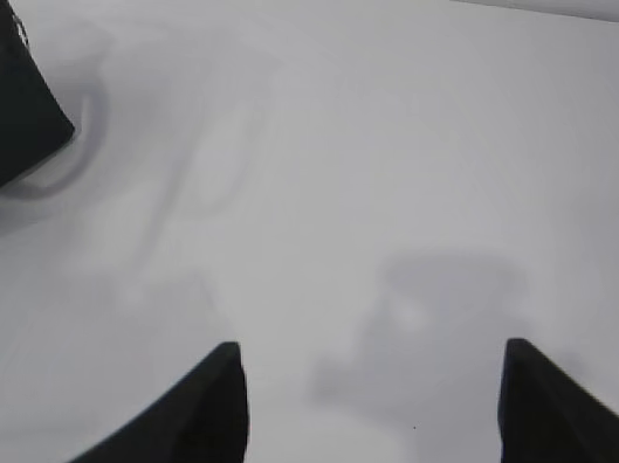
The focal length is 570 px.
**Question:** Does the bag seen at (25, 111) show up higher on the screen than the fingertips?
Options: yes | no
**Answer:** yes

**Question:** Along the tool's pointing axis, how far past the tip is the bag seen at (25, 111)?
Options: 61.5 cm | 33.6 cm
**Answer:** 33.6 cm

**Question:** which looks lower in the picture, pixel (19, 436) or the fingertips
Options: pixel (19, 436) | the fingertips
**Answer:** pixel (19, 436)

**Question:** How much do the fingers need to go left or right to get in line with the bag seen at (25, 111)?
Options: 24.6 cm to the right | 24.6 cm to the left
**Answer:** 24.6 cm to the left

